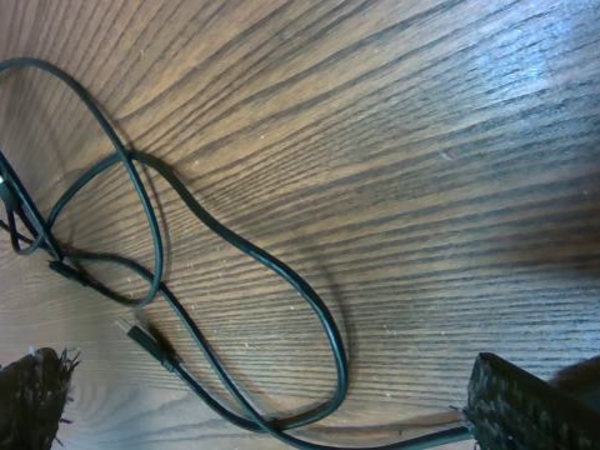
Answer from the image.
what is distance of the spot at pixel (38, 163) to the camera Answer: 10.8 inches
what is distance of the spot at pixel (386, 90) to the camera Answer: 4.8 inches
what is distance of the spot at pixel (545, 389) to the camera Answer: 3.0 inches
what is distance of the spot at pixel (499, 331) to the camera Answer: 5.0 inches
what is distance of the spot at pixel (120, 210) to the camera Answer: 9.0 inches
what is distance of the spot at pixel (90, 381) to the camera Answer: 13.7 inches
